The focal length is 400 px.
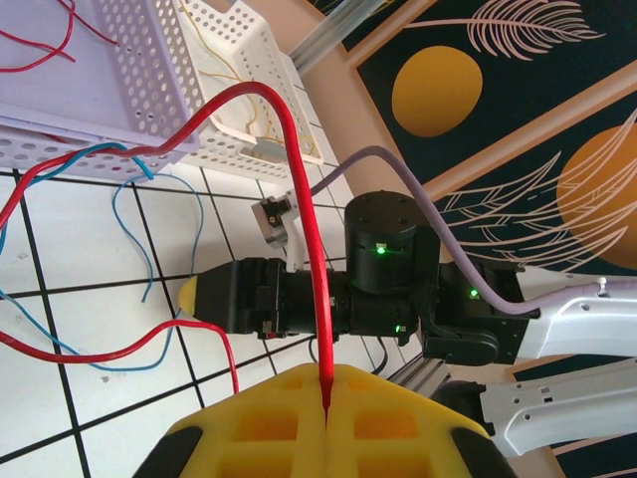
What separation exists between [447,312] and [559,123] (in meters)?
0.54

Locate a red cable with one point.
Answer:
[302,199]

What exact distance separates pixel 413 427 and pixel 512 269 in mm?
294

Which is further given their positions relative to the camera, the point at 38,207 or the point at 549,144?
the point at 549,144

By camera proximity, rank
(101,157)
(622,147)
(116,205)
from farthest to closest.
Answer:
(622,147) → (116,205) → (101,157)

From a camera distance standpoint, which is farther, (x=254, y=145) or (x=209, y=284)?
(x=254, y=145)

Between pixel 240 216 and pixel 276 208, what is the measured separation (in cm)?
15.8

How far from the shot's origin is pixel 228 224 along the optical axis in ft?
1.56

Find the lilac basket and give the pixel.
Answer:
(130,80)

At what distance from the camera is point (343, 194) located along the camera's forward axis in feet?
2.55

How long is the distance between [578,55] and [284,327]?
68.3 centimetres

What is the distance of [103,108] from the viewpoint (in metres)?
0.40

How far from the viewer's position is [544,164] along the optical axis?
682 millimetres

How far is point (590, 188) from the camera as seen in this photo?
647 millimetres

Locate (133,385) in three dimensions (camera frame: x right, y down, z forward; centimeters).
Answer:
(-14.2, 11.3, 30.4)

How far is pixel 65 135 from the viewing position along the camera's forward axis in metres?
0.28

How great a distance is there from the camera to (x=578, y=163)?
2.148 feet

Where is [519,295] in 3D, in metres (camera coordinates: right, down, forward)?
(0.156, 0.041, 0.301)

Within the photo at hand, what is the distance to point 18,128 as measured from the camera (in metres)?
0.27
